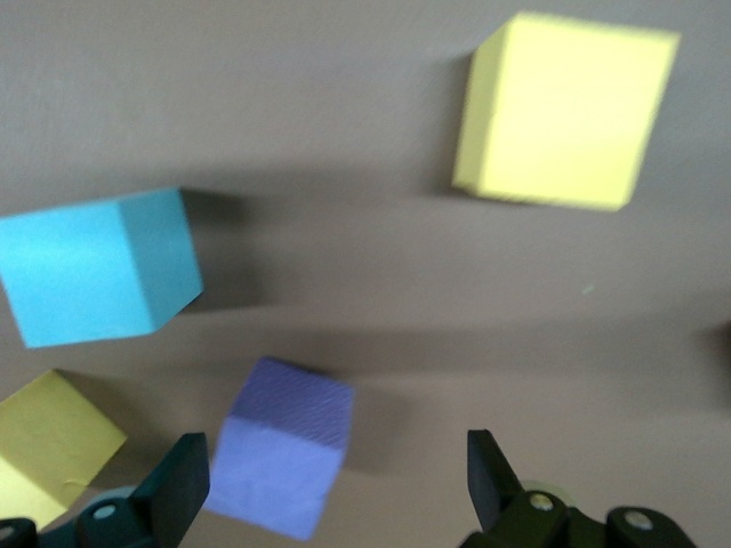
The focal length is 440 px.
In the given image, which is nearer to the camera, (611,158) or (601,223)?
(611,158)

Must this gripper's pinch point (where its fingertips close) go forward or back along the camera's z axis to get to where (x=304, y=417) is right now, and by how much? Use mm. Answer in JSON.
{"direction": "forward", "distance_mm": 62}

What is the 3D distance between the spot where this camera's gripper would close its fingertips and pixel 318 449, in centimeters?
5.4

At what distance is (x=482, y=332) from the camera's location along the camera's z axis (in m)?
0.25

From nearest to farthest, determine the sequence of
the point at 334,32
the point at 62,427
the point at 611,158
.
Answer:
1. the point at 611,158
2. the point at 334,32
3. the point at 62,427

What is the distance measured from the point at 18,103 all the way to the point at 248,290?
148 mm

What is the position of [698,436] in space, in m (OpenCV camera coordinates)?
(0.200, 0.097, 0.265)

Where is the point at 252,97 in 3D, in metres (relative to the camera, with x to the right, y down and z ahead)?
(-0.057, -0.088, 0.218)

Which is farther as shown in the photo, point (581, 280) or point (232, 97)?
point (581, 280)

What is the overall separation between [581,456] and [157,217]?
0.28 metres

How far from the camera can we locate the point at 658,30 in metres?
0.20

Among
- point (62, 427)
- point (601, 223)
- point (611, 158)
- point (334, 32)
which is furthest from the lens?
point (62, 427)

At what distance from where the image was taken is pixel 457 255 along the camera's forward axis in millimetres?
238

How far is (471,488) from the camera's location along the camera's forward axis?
0.471ft

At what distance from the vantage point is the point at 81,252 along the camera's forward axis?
184 millimetres

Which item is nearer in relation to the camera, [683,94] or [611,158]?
[611,158]

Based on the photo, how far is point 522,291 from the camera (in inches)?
9.54

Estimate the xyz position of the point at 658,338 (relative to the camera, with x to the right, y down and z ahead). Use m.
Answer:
(0.164, 0.035, 0.248)

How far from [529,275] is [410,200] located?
0.252ft

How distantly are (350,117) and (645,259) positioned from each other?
17.4 centimetres

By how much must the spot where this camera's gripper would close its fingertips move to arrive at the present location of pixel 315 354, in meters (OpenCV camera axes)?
(-0.020, -0.014, 0.094)

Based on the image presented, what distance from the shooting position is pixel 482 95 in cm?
18.2

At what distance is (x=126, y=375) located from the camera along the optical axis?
26.7 cm

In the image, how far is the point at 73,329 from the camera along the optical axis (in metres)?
0.19

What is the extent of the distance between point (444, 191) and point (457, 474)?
0.18 m

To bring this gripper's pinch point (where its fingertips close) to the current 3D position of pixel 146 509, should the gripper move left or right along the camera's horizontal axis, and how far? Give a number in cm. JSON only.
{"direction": "left", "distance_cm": 4.5}

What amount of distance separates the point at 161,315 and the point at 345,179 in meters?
0.11
